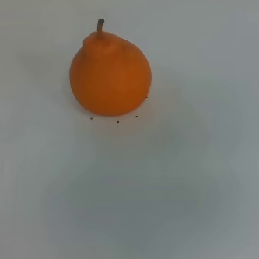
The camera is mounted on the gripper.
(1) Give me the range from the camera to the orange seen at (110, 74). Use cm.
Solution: 46.5 cm.
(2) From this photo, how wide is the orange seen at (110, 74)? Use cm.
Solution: 8.5 cm.
